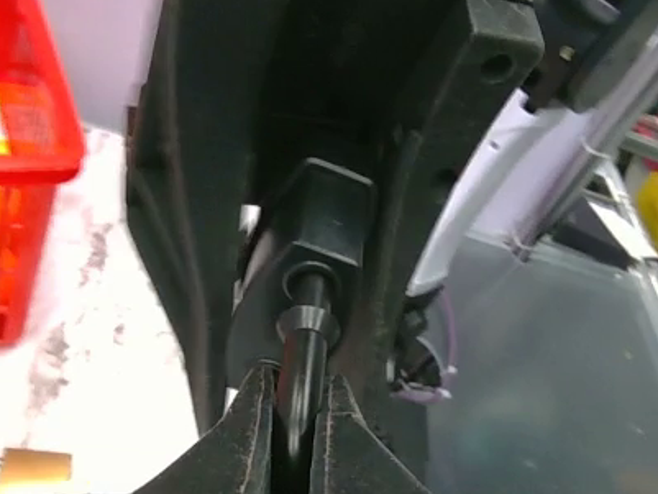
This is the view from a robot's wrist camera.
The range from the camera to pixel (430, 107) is 158 mm.
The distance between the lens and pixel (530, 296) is 867 mm.
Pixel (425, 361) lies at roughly 705 mm from the camera.
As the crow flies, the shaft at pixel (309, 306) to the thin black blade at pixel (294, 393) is 27 mm.
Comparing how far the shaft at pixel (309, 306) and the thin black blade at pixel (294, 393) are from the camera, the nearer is the thin black blade.
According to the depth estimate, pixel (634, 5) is 396 mm from the camera.
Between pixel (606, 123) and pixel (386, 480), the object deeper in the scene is pixel (606, 123).
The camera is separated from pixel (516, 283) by 876 mm.
